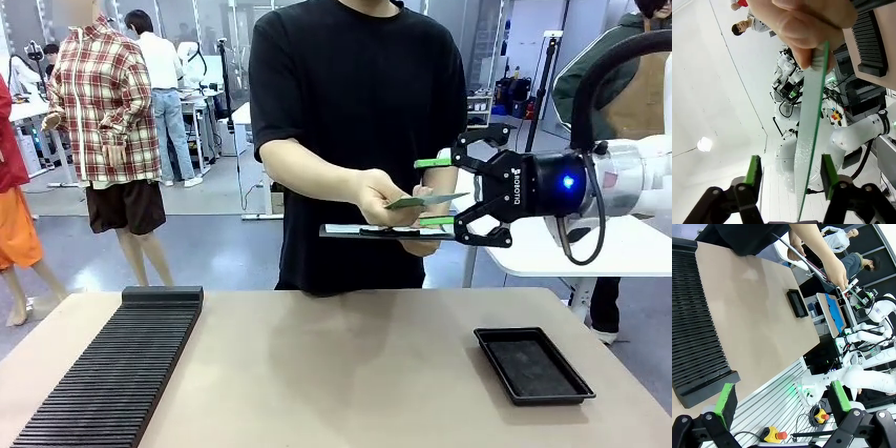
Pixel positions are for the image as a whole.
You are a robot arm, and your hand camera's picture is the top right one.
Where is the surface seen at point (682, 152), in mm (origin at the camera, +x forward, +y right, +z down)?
(5086, -3581, 1425)

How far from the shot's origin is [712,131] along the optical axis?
17.058ft

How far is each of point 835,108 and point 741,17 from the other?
374.1 centimetres

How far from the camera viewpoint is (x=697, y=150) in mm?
5434

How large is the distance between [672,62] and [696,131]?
2411 mm

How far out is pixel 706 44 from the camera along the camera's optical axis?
13.846ft

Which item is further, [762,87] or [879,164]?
[762,87]

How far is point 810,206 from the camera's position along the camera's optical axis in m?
2.548

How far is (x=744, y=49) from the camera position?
14.601 ft

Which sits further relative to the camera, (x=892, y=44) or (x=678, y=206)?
(x=678, y=206)

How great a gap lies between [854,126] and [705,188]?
4485 mm

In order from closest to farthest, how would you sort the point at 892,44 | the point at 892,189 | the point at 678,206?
the point at 892,44
the point at 892,189
the point at 678,206

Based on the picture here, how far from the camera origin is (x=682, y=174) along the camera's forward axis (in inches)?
179.92

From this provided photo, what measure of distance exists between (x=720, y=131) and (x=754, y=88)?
184.9 centimetres

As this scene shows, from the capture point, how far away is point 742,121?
522.2 centimetres

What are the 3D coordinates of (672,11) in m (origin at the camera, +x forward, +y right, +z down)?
(3.616, -3.355, -3.037)

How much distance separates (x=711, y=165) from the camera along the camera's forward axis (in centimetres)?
485.1

